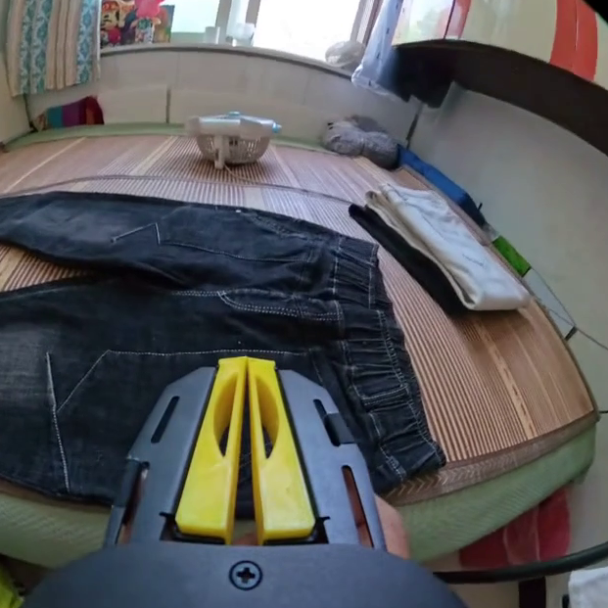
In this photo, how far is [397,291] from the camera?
51.9 cm

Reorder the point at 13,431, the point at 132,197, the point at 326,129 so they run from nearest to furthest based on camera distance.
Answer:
1. the point at 13,431
2. the point at 132,197
3. the point at 326,129

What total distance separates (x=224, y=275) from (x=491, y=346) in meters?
0.543

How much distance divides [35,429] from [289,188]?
0.802 m

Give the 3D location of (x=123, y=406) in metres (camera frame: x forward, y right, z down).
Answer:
(0.223, -0.181, 0.099)

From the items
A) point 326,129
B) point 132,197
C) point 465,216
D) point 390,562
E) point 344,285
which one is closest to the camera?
point 390,562

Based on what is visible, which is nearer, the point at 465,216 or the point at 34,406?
the point at 34,406

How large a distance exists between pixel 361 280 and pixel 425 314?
0.493 ft

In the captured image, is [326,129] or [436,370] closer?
[436,370]

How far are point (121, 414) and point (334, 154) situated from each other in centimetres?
157.7

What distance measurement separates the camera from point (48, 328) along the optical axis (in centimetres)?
25.5

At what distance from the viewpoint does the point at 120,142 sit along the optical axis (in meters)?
0.946

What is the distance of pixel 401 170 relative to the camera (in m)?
1.529

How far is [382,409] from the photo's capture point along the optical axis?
11.67 inches

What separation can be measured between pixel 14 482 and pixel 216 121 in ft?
3.279

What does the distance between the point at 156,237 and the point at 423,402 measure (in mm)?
489

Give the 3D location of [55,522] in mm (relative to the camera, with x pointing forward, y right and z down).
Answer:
(126, -227, 196)

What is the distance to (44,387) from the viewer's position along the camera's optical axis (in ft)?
0.666

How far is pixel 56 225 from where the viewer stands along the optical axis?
1.275 feet

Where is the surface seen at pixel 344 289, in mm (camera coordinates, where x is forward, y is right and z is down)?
(421, 61, -23)

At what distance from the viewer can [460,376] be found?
0.409 metres

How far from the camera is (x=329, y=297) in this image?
401 mm
